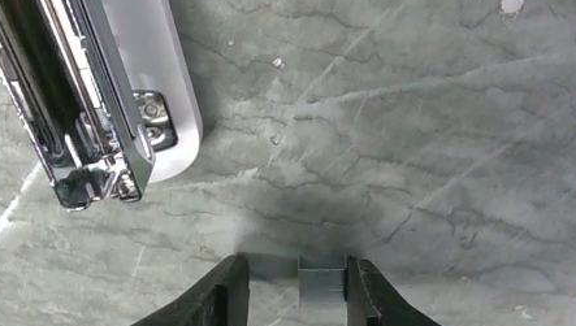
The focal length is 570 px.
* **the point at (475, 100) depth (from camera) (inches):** 4.8
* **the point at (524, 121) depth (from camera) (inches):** 4.9
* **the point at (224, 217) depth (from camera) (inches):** 5.6
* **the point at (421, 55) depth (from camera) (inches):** 4.6
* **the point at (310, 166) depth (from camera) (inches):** 5.3
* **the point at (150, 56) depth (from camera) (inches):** 4.4
